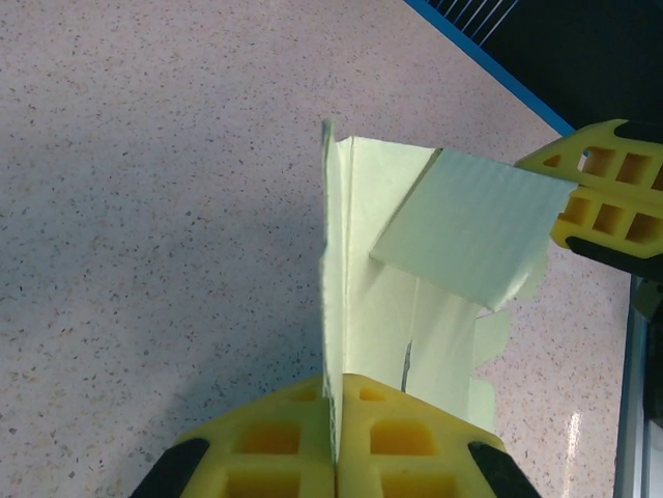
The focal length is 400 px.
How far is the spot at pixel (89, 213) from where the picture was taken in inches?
11.3 inches
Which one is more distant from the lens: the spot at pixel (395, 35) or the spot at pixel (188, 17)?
the spot at pixel (395, 35)
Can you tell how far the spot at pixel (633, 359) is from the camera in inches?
18.0 inches
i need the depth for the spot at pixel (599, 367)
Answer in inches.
16.8 inches
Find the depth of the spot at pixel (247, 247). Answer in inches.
12.8 inches
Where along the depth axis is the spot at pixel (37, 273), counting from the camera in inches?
10.2 inches
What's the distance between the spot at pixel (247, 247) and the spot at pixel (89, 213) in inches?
4.5 inches
